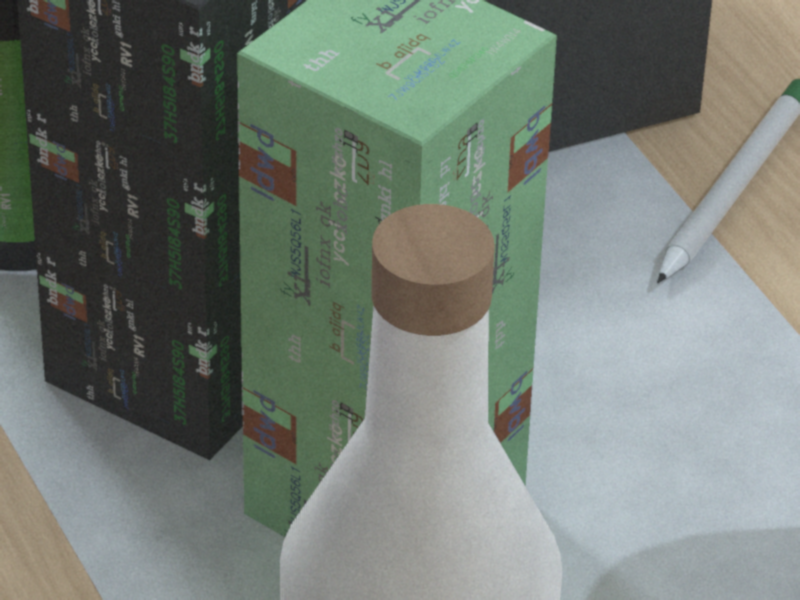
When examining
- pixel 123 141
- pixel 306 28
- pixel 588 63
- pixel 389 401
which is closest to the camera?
pixel 389 401

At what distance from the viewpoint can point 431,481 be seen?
0.829m

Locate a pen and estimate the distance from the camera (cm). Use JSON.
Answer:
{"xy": [732, 181], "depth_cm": 126.9}

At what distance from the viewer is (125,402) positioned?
3.839 feet

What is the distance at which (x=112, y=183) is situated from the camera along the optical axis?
1.101 metres

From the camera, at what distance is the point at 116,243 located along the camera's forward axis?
1119mm

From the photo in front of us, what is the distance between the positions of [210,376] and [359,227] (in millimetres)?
142

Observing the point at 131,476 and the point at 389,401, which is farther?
the point at 131,476

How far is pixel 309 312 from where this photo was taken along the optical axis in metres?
1.055

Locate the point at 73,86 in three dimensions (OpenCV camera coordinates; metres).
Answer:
(-0.109, -0.071, 1.083)

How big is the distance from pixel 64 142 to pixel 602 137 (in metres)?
0.278

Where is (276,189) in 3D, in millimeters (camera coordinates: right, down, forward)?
(-39, -35, 1030)

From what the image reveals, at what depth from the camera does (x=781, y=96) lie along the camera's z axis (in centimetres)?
131.1

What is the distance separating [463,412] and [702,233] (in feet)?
1.459

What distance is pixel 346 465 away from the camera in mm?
845

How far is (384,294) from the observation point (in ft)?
2.610

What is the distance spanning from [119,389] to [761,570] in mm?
238

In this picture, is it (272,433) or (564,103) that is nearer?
(272,433)
